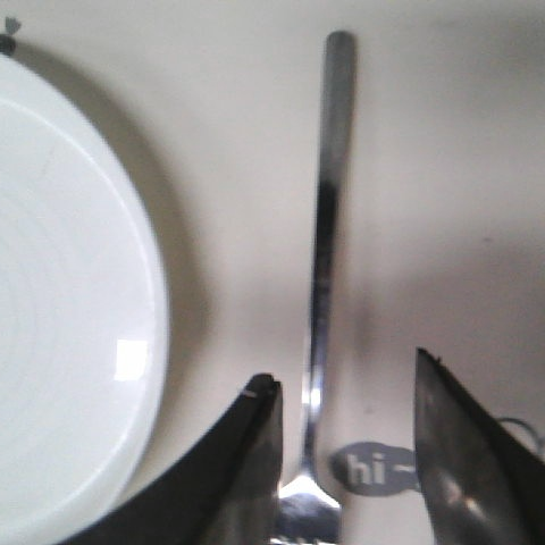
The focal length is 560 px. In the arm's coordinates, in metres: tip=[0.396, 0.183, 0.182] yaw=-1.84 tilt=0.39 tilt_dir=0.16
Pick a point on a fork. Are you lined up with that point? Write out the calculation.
Fork: at (308, 516)
Spot straight below the gripper: (387, 357)
Error right in the picture ≈ -0.024 m
Error up in the picture ≈ -0.046 m
Picture right, in the arm's axes = (cos(yaw), sin(yaw)) = (cos(-1.84), sin(-1.84)) = (-0.266, -0.964)
Picture up, in the arm's axes = (-sin(yaw), cos(yaw)) = (0.964, -0.266)
Move = error right × picture right + error up × picture up = -0.024 × (-0.266, -0.964) + (-0.046) × (0.964, -0.266) = (-0.038, 0.035) m
Goal = tip + move = (0.396, 0.183) + (-0.038, 0.035) = (0.358, 0.218) m
Length of the move = √((-0.038)² + 0.035²) = 0.052 m
Lined up (within 0.02 m)? 0.052 ≥ 0.02, so no
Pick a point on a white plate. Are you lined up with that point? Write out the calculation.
White plate: at (76, 312)
Spot straight below the gripper: (387, 357)
Error right in the picture ≈ -0.101 m
Error up in the picture ≈ 0.016 m
Picture right, in the arm's axes = (cos(yaw), sin(yaw)) = (cos(-1.84), sin(-1.84)) = (-0.266, -0.964)
Picture up, in the arm's axes = (-sin(yaw), cos(yaw)) = (0.964, -0.266)
Move = error right × picture right + error up × picture up = -0.101 × (-0.266, -0.964) + 0.016 × (0.964, -0.266) = (0.042, 0.093) m
Goal = tip + move = (0.396, 0.183) + (0.042, 0.093) = (0.438, 0.276) m
Length of the move = √(0.042² + 0.093²) = 0.102 m
Lined up (within 0.02 m)? 0.102 ≥ 0.02, so no
